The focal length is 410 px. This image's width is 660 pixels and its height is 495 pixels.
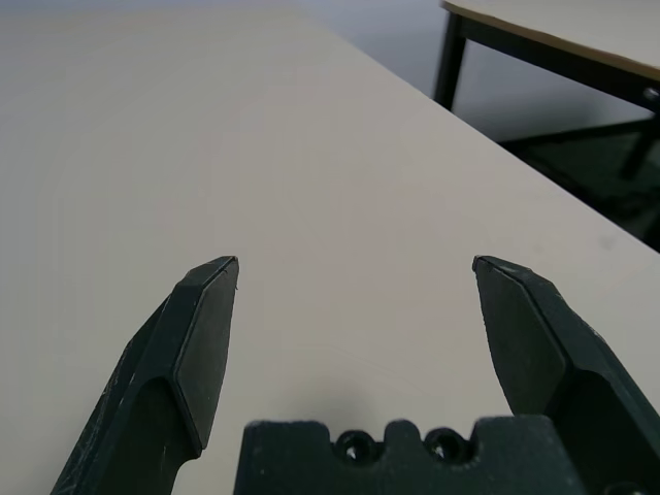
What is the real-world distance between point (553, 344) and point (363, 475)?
0.162ft

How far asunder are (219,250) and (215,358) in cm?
17.8

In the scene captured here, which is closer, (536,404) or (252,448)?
(252,448)

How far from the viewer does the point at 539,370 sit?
0.085 meters

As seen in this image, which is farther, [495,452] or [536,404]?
[536,404]

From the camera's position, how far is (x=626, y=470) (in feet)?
0.219

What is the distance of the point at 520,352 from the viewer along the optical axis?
0.094 meters

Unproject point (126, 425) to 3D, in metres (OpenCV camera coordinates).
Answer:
(-0.033, 0.030, 0.067)

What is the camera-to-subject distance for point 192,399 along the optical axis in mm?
83

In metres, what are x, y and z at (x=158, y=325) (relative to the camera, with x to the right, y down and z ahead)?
(-0.035, 0.017, 0.087)

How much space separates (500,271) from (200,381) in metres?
0.080

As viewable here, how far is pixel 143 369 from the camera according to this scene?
0.076 metres

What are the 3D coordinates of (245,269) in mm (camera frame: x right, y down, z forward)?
(-48, 15, 256)

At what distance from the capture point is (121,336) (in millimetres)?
213

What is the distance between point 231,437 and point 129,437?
117 millimetres

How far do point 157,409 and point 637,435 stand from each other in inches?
3.27

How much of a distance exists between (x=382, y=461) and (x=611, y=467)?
0.145 ft

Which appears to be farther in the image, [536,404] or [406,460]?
[536,404]

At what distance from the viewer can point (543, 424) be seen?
61 mm

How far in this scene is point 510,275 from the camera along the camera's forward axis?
102mm

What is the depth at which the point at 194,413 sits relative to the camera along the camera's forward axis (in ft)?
0.275
